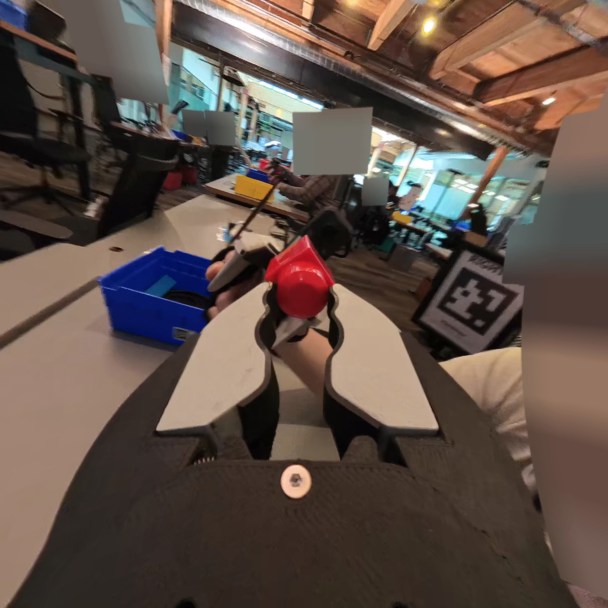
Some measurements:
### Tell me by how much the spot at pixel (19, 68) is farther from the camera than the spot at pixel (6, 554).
about 171.7 cm

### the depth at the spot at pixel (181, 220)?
about 117.6 cm

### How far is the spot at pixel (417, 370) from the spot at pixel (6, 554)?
about 38.3 cm

